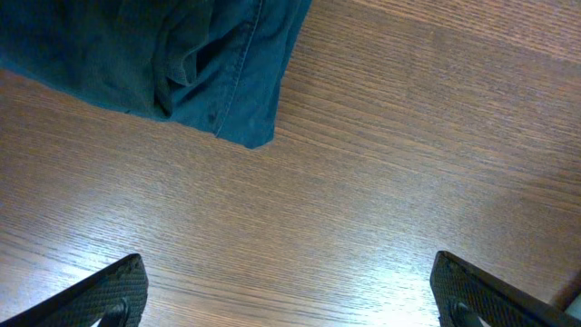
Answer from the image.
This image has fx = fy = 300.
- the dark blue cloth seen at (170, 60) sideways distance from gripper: 6 centimeters left.
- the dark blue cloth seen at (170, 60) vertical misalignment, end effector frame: 5 centimeters up.
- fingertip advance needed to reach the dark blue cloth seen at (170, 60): 9 centimeters.
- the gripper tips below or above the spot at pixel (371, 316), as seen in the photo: Above.
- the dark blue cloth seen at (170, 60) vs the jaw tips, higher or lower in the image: Higher.
